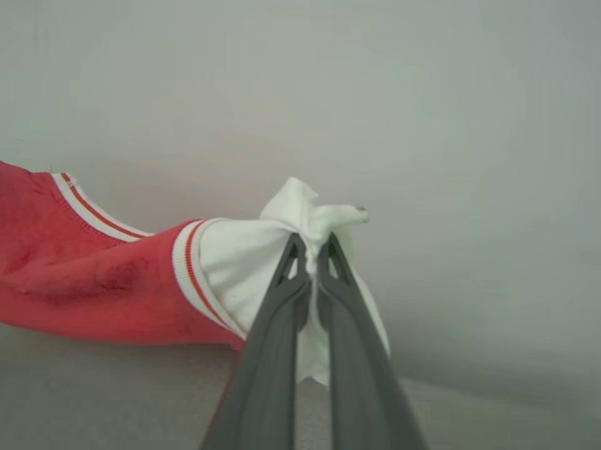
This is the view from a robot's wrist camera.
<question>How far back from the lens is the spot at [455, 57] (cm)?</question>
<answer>21.6</answer>
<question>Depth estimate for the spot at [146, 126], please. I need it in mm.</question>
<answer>315</answer>
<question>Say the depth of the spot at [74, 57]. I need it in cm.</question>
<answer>28.6</answer>
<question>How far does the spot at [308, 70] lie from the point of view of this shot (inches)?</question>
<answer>9.7</answer>
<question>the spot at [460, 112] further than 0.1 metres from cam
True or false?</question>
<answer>true</answer>
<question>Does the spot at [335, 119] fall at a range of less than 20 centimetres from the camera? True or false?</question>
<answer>false</answer>
